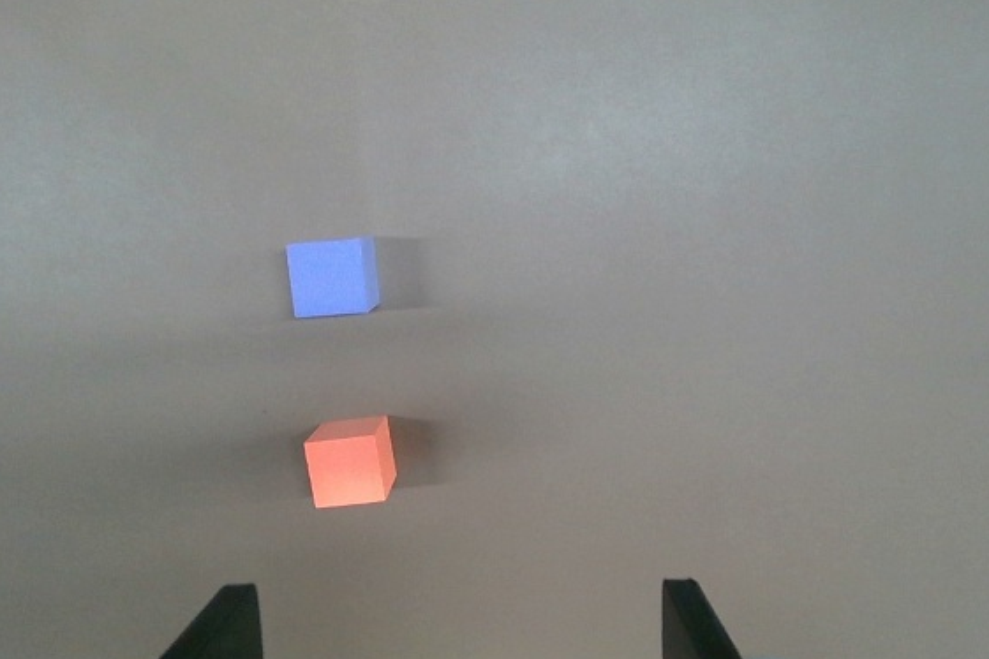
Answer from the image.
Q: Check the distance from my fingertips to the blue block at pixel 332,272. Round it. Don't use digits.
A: Forty-two centimetres
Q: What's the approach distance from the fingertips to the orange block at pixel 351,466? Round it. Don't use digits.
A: Forty-one centimetres
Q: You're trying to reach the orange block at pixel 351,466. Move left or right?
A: Left
